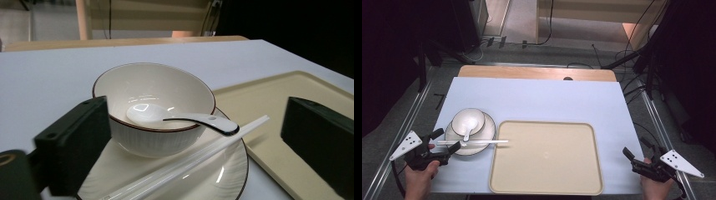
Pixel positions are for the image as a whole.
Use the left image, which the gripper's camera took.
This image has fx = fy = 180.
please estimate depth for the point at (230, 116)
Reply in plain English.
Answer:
The z-distance from the camera to the point at (230, 116) is 0.279 m.
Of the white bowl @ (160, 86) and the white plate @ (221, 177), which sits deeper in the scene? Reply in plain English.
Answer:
From the camera's viewpoint, the farther of the white bowl @ (160, 86) and the white plate @ (221, 177) is the white bowl.
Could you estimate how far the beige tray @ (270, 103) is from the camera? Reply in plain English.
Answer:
Along the camera's viewing axis, the beige tray @ (270, 103) is 0.335 m out.
